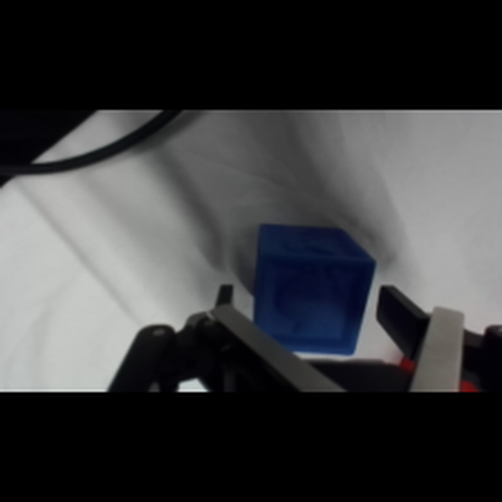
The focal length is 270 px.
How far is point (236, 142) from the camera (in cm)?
15.8
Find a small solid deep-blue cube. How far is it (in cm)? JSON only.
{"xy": [312, 285], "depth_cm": 13.5}
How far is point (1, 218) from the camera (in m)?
0.177
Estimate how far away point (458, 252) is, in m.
0.177
